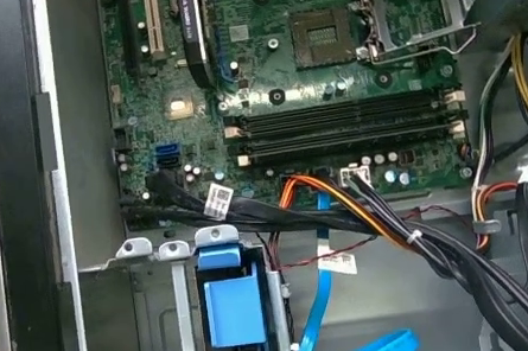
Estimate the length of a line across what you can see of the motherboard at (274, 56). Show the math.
Physical size ≈ 24.7 cm
Edges: (106, 60), (454, 53)
Size in pixels = sqrt((454 - 106)^2 + (60 - 53)^2) = 348 px
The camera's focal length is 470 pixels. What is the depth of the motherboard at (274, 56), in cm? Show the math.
Distance = focal length * physical size / size in pixels = 470 * 24.7 / 348 = 33.4 cm
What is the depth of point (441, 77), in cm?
32.4
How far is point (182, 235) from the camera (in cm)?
34.2
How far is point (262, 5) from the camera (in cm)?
33.9
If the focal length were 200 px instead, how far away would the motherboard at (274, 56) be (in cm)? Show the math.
Distance = focal length * physical size / size in pixels = 200 * 24.7 / 348 = 14.2 cm
